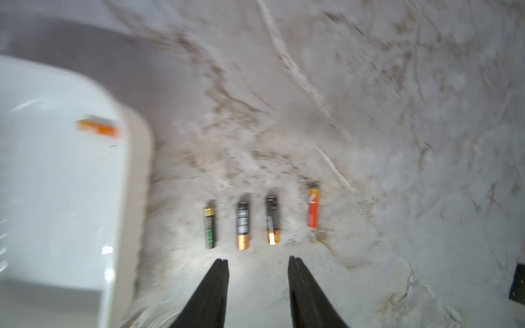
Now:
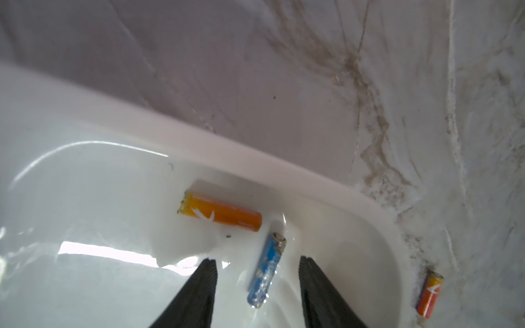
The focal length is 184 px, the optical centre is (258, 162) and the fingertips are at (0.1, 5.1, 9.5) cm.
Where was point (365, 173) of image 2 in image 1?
[212, 105]
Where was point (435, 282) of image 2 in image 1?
[312, 193]
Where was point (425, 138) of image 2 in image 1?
[263, 75]
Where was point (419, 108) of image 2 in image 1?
[247, 55]
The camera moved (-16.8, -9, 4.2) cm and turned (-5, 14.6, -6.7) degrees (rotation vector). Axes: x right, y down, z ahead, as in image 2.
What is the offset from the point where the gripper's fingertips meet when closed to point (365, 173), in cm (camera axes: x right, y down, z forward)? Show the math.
Match in image 1: (212, 105)
Lens distortion: small
Corrected for the turn = (212, 105) rotated by (5, -14.6, 6.7) degrees = (164, 71)
Disparity in x = 164 - 365 = -201 px
Pixels from centre = 164 - 258 = -94 px
Depth = (focal length * move right - pixels from centre * move ahead) / disparity = (184 * (-16.8) - (-94) * 4.2) / (-201) = (-3091.2 - (-394.8)) / (-201) = -2696.4 / (-201) = 13.4 cm
Right of the camera = (x - centre x) * depth / focal length = (365 - 258) * 13.4 / 184 = 7.8 cm
Down from the camera = (y - centre y) * depth / focal length = (173 - 162) * 13.4 / 184 = 0.8 cm
Offset = (right, down, depth) - fingertips = (7.8, 0.8, 13.4) - (0.1, 5.1, 9.5) = (7.7, -4.3, 3.9) cm
Would the fingertips close on that exact spot? no
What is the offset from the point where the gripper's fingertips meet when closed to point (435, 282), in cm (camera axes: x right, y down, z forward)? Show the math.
Match in image 1: (312, 193)
Lens distortion: small
Corrected for the turn = (312, 193) rotated by (5, -14.6, 6.7) degrees = (261, 179)
Disparity in x = 261 - 435 = -174 px
Pixels from centre = 261 - 258 = 3 px
Depth = (focal length * move right - pixels from centre * move ahead) / disparity = (184 * (-16.8) - 3 * 4.2) / (-174) = (-3091.2 - 12.6) / (-174) = -3103.8 / (-174) = 17.8 cm
Right of the camera: about 17.1 cm
Down from the camera: about 10.8 cm
Offset = (right, down, depth) - fingertips = (17.1, 10.8, 17.8) - (0.1, 5.1, 9.5) = (17.0, 5.7, 8.3) cm
Would the fingertips close on that exact spot? no
